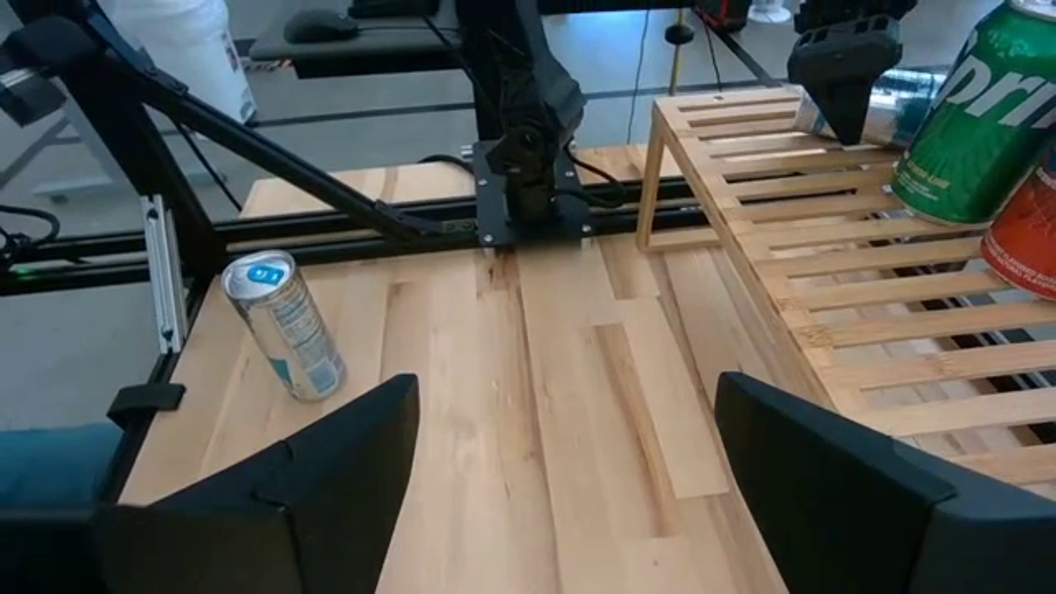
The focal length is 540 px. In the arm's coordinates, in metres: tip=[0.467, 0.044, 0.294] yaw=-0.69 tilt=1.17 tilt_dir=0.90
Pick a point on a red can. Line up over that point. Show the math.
Red can: pixel (1020, 238)
Where the gripper would land: below the picture
Gap right in the picture ~ 0.254 m
Gap up in the picture ~ 0.164 m
Picture right, in the arm's axes = (cos(yaw), sin(yaw)) = (cos(-0.69), sin(-0.69)) = (0.771, -0.637)
Picture up, in the arm's axes = (-sin(yaw), cos(yaw)) = (0.637, 0.771)
Move = gap right * picture right + gap up * picture up = 0.254 * (0.771, -0.637) + 0.164 * (0.637, 0.771) = (0.300, -0.035) m
New position = tip + move = (0.467, 0.044) + (0.300, -0.035) = (0.767, 0.009) m
Length of the move = sqrt(0.300**2 + (-0.035)**2) = 0.302 m
Lined up before the move (within 0.02 m)? 0.302 >= 0.02, so no
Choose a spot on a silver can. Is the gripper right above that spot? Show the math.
Silver can: pixel (261, 279)
Where the gripper would land: below the picture
Gap right in the picture ~ -0.206 m
Gap up in the picture ~ 0.219 m
Picture right, in the arm's axes = (cos(yaw), sin(yaw)) = (cos(-0.69), sin(-0.69)) = (0.771, -0.637)
Picture up, in the arm's axes = (-sin(yaw), cos(yaw)) = (0.637, 0.771)
Move = gap right * picture right + gap up * picture up = -0.206 * (0.771, -0.637) + 0.219 * (0.637, 0.771) = (-0.019, 0.300) m
New position = tip + move = (0.467, 0.044) + (-0.019, 0.300) = (0.448, 0.344) m
Length of the move = sqrt((-0.019)**2 + 0.300**2) = 0.301 m
Lined up (within 0.02 m)? 0.301 >= 0.02, so no
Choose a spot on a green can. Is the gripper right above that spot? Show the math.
Green can: pixel (966, 162)
Where the gripper would land: below the picture
Gap right in the picture ~ 0.242 m
Gap up in the picture ~ 0.210 m
Picture right, in the arm's axes = (cos(yaw), sin(yaw)) = (cos(-0.69), sin(-0.69)) = (0.771, -0.637)
Picture up, in the arm's axes = (-sin(yaw), cos(yaw)) = (0.637, 0.771)
Move = gap right * picture right + gap up * picture up = 0.242 * (0.771, -0.637) + 0.210 * (0.637, 0.771) = (0.320, 0.008) m
New position = tip + move = (0.467, 0.044) + (0.320, 0.008) = (0.787, 0.052) m
Length of the move = sqrt(0.320**2 + 0.008**2) = 0.320 m
Lined up (within 0.02 m)? 0.320 >= 0.02, so no
